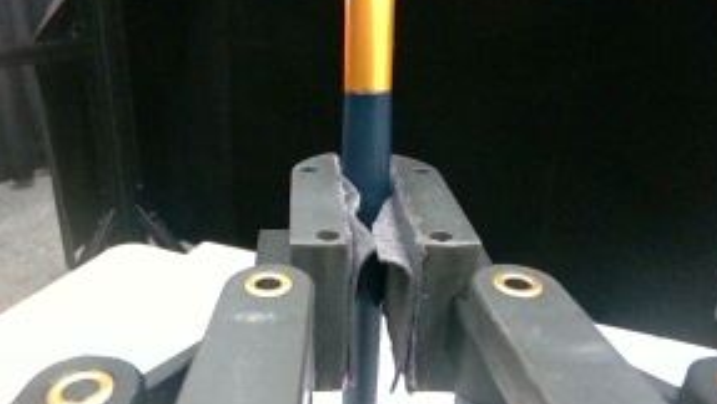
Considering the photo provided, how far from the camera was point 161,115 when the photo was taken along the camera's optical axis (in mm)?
1272

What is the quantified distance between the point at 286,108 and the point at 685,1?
71.5 cm

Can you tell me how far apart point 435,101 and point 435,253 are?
0.97 meters

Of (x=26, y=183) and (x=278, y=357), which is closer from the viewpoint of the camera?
(x=278, y=357)

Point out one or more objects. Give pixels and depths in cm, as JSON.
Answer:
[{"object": "pen", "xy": [368, 113], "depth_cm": 10.2}]

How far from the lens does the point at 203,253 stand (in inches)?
19.38

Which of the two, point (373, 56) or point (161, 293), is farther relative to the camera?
point (161, 293)

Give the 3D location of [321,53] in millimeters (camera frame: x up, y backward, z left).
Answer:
(294, -1086, 77)

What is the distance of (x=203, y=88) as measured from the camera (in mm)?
1208

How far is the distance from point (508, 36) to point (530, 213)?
0.32 meters

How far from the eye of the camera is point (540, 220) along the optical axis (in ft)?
3.36

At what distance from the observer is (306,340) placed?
0.06 metres

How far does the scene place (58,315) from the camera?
41.5 cm

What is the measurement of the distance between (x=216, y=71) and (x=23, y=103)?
1.48 meters

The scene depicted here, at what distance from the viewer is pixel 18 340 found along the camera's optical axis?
1.251 feet

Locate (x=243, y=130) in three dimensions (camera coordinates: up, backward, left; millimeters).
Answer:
(157, -1200, 257)

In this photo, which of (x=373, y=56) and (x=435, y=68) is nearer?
(x=373, y=56)

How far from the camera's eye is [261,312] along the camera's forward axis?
68 millimetres
